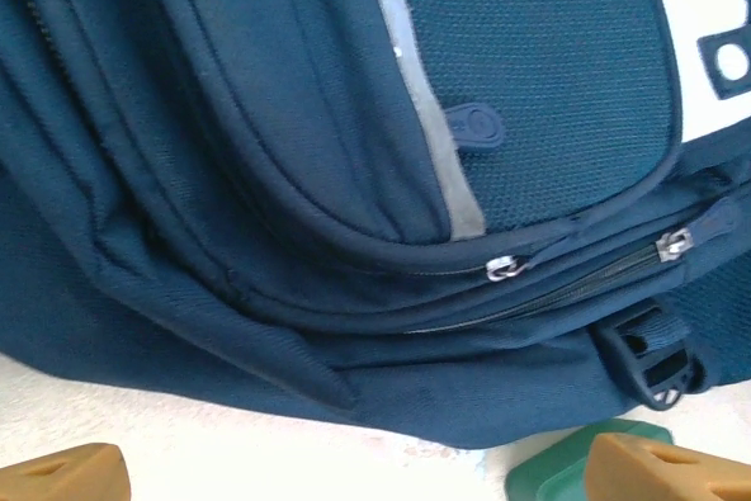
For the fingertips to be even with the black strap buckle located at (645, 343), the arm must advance seven centimetres.
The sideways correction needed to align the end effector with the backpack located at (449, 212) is two centimetres to the right.
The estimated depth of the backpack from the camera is eleven centimetres.
